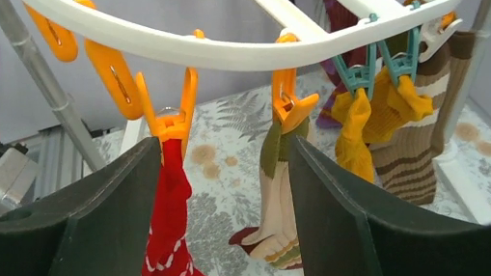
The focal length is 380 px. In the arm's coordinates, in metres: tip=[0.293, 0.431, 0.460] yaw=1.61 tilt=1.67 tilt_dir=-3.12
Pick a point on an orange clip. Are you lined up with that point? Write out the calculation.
Orange clip: pixel (60, 39)
Going straight down, the gripper lands: below the picture
Gap right in the picture: about -0.094 m
Gap up in the picture: about 0.084 m
Picture right, in the arm's axes = (cos(yaw), sin(yaw)) = (cos(1.61), sin(1.61)) = (-0.039, 0.999)
Picture up, in the arm's axes = (-sin(yaw), cos(yaw)) = (-0.999, -0.039)
Move = gap right * picture right + gap up * picture up = -0.094 * (-0.039, 0.999) + 0.084 * (-0.999, -0.039) = (-0.080, -0.097) m
Goal = tip + move = (0.293, 0.431) + (-0.080, -0.097) = (0.213, 0.334) m
Distance to move = sqrt((-0.080)^2 + (-0.097)^2) = 0.126 m
Lined up (within 0.02 m)? 0.126 >= 0.02, so no
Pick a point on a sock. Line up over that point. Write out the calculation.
Sock: pixel (461, 42)
Going straight down, the gripper lands: below the picture
Gap right in the picture: about 0.208 m
Gap up in the picture: about 0.202 m
Picture right, in the arm's axes = (cos(yaw), sin(yaw)) = (cos(1.61), sin(1.61)) = (-0.039, 0.999)
Picture up, in the arm's axes = (-sin(yaw), cos(yaw)) = (-0.999, -0.039)
Move = gap right * picture right + gap up * picture up = 0.208 * (-0.039, 0.999) + 0.202 * (-0.999, -0.039) = (-0.210, 0.200) m
Goal = tip + move = (0.293, 0.431) + (-0.210, 0.200) = (0.083, 0.631) m
Distance to move = sqrt((-0.210)^2 + 0.200^2) = 0.290 m
Lined up before the move (within 0.02 m)? 0.290 >= 0.02, so no
